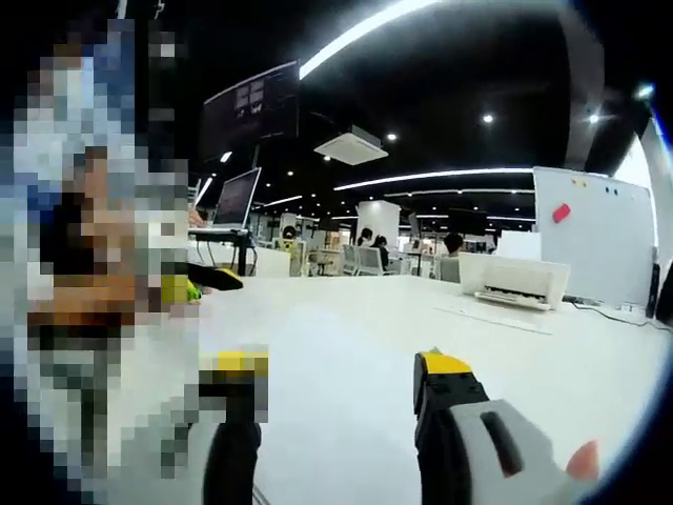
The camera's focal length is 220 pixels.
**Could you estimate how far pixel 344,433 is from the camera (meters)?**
0.110 meters

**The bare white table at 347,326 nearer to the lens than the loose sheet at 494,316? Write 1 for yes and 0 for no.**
1

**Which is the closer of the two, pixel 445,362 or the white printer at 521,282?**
pixel 445,362

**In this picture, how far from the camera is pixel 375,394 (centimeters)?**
16.0 centimeters

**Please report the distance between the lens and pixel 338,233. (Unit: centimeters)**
539.2 centimeters

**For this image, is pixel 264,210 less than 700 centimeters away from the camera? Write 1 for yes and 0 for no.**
1

